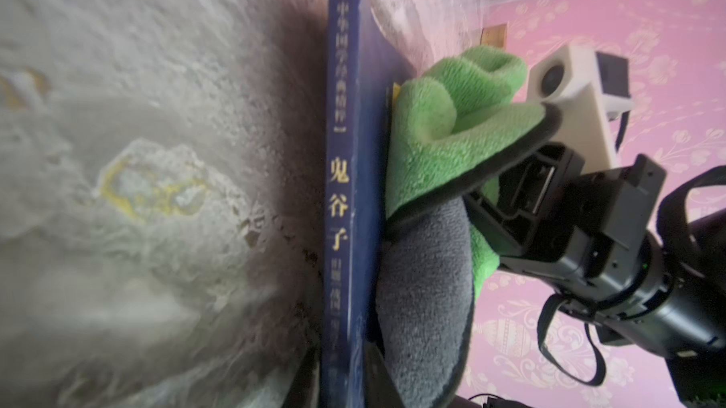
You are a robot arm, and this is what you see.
Determine whether the blue book located at (342, 202) is within 5 inches of the end-effector fingertips. True or false? Answer: True
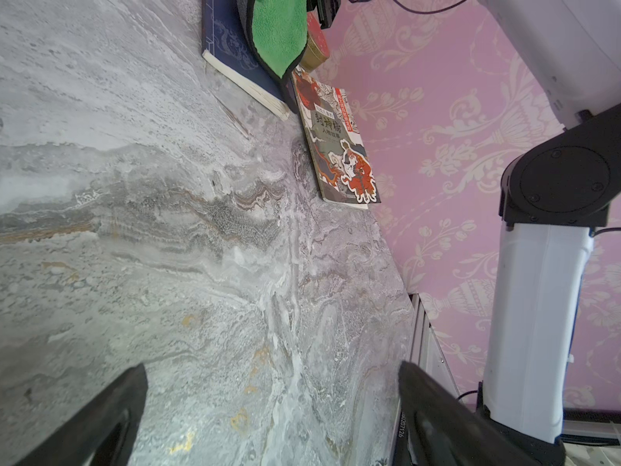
Determine whether the illustrated red-and-white book located at (340, 149) is within 30 inches of the end-effector fingertips. True or false? Answer: True
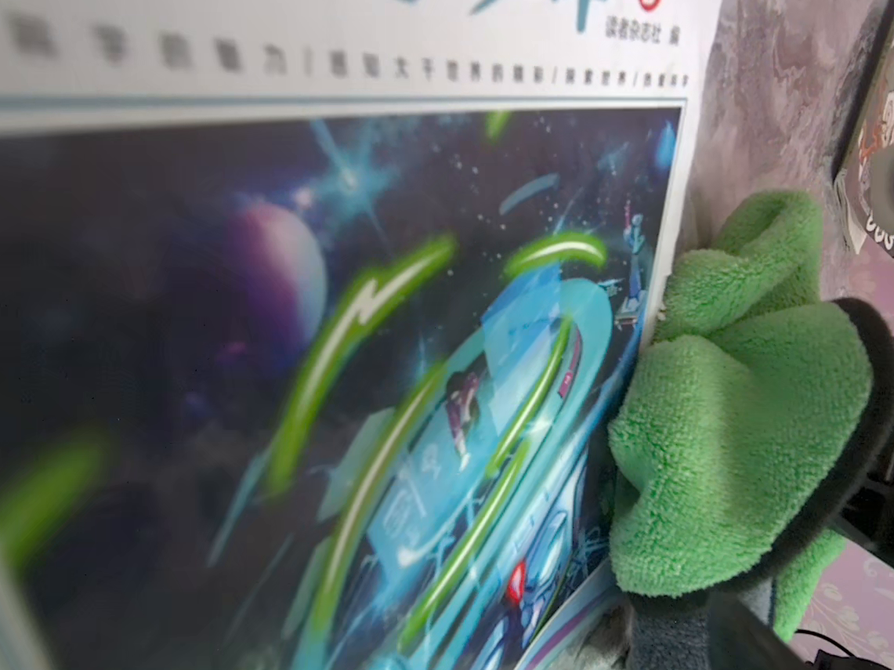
Determine whether the cloth located at (739, 436) is within 9.5 inches of the end-effector fingertips. True or false? Answer: True
